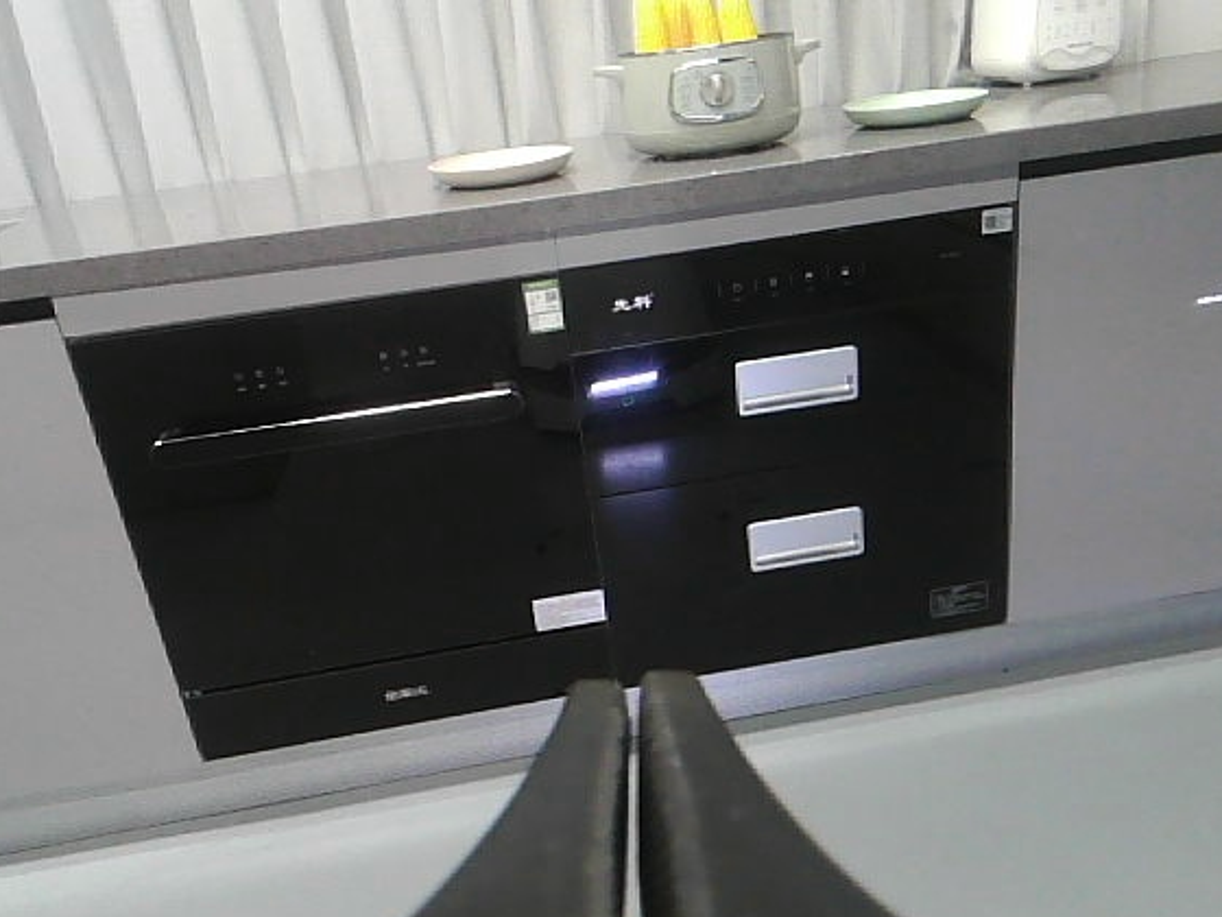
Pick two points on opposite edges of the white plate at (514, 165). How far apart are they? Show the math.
Real size ≈ 17.0 cm
Edges: (436, 176), (568, 158)
Size in pixels = √((568 - 436)² + (176 - 158)²) = 133 px
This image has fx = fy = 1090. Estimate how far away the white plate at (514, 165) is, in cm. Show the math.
Depth = focal length × real size / size in pixels = 1090 × 17.0 / 133 = 139.3 cm
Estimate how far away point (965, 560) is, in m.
1.58
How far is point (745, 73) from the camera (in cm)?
136.0
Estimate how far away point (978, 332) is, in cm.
143.8
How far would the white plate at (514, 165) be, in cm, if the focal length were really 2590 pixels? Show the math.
Depth = focal length × real size / size in pixels = 2590 × 17.0 / 133 = 331.1 cm
